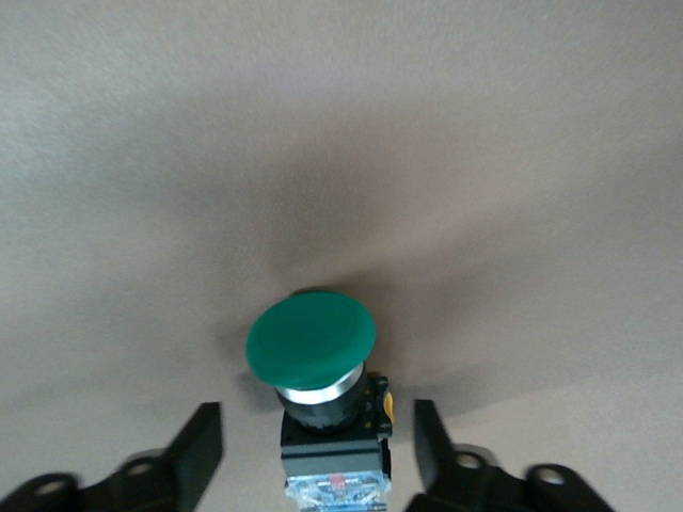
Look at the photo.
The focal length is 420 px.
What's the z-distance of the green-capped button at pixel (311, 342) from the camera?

4.7 in.

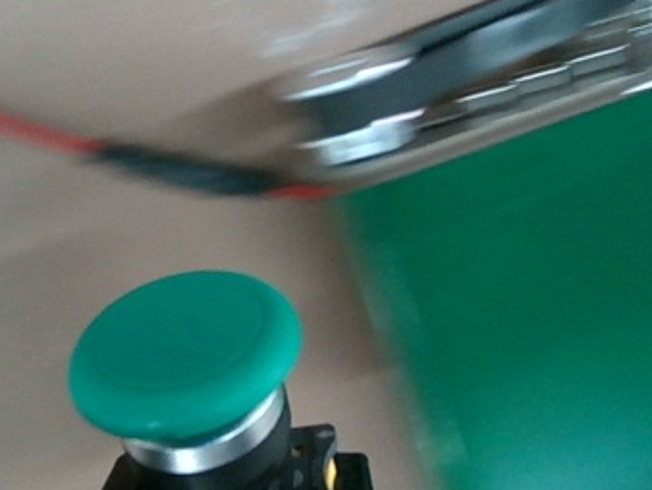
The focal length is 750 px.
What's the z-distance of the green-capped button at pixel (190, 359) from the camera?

4.5 in.

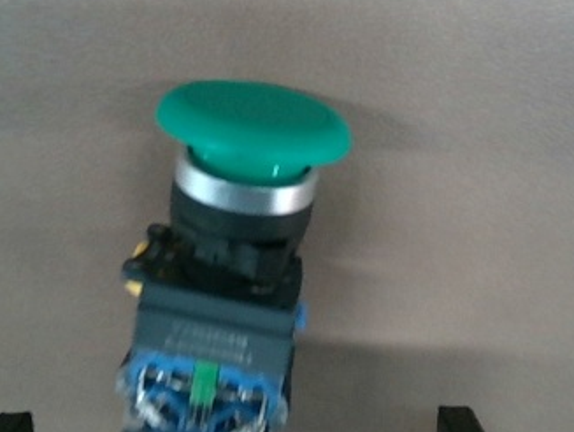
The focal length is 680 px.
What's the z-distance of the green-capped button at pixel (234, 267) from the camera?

5.4 in.

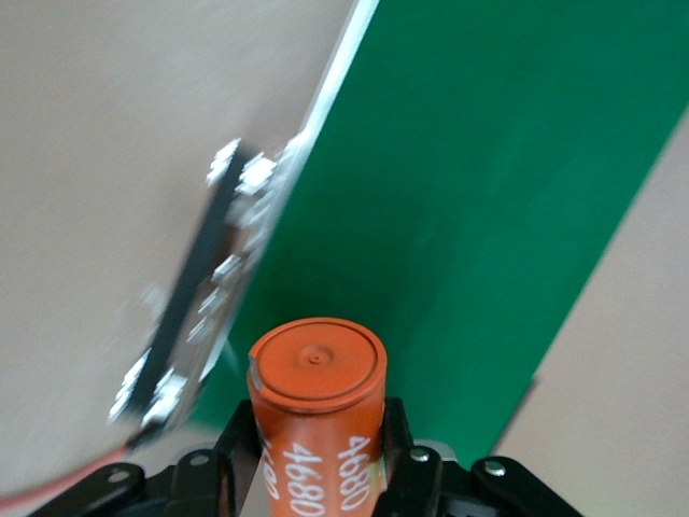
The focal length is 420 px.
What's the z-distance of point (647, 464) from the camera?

13.9 in.

